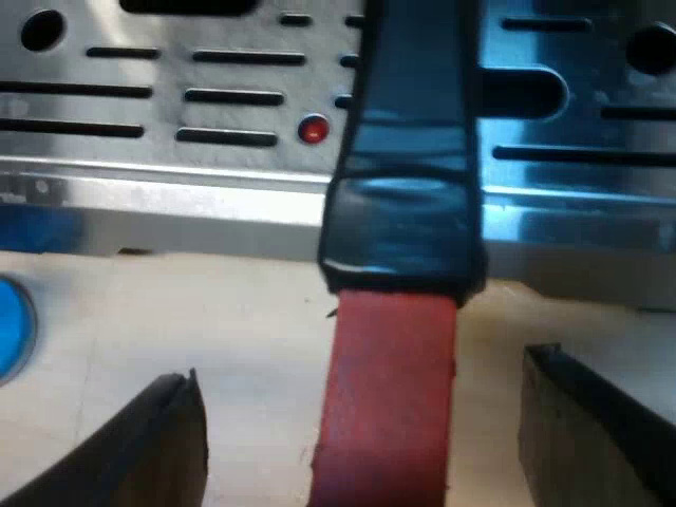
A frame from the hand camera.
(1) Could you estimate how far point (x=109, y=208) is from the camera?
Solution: 231 mm
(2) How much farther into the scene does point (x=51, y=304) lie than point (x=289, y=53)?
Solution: 45 mm
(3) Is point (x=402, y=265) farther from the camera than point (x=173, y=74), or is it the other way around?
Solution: point (x=173, y=74)
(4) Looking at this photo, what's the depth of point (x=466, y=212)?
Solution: 105 mm
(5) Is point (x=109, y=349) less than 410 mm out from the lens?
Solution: yes
